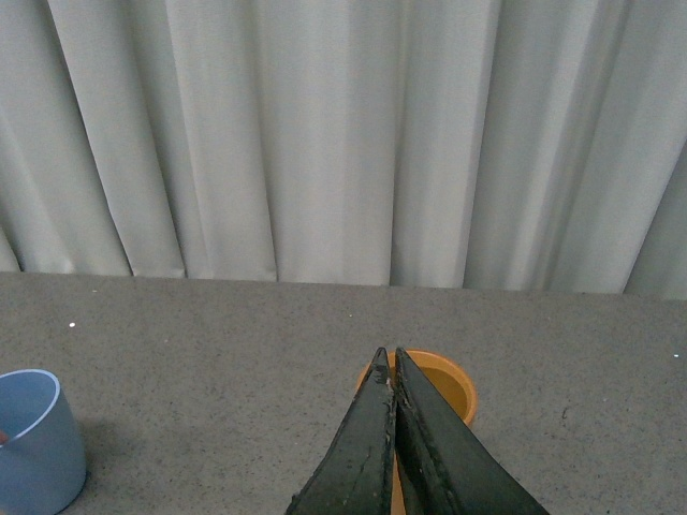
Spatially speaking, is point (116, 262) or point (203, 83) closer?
point (203, 83)

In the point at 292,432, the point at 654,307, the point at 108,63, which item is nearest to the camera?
the point at 292,432

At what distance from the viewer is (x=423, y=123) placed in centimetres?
54.4

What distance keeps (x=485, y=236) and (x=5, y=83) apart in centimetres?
64.7

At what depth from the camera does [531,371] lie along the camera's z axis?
0.479 metres

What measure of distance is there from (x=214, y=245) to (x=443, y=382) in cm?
40.4

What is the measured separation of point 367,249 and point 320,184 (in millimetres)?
114

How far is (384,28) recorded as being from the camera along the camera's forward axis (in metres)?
0.469

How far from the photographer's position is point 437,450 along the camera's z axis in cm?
6.8

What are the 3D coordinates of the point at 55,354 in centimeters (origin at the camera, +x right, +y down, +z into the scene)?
(-34.6, 11.0, 50.7)

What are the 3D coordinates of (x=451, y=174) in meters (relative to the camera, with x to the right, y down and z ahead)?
(0.137, -0.113, 0.547)

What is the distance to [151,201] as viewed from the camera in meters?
0.577

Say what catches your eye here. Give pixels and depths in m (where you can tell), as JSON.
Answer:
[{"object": "holder", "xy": [440, 390]}, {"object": "blue cup", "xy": [34, 438], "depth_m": 0.300}]

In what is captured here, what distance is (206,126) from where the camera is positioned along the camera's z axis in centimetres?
51.1

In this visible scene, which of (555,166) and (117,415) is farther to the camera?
(555,166)

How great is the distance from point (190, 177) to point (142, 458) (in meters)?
0.351

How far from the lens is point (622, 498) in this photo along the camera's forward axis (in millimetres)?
355

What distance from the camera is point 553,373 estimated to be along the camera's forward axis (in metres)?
0.476
